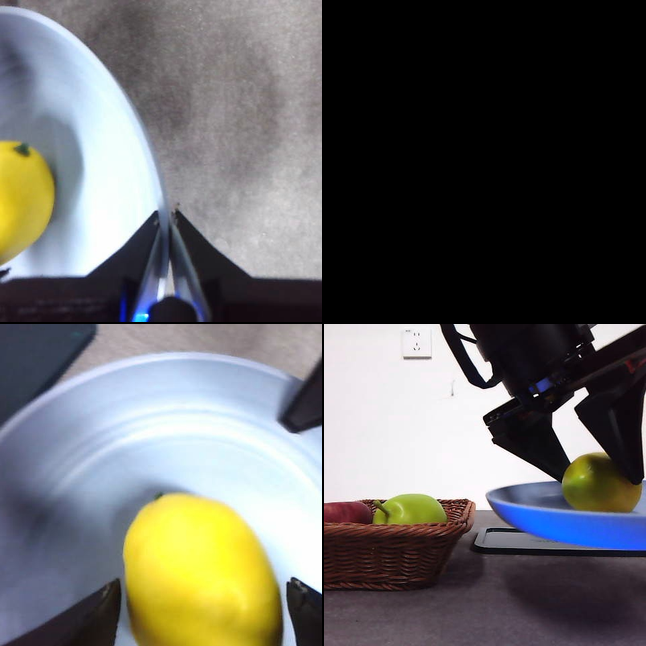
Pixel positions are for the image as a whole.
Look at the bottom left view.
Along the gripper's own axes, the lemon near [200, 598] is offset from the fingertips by 0 cm to the left, 1 cm up and 1 cm back.
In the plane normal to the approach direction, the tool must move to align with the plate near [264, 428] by 3 cm to the right and 5 cm up.
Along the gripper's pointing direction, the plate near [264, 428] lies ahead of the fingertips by 9 cm.
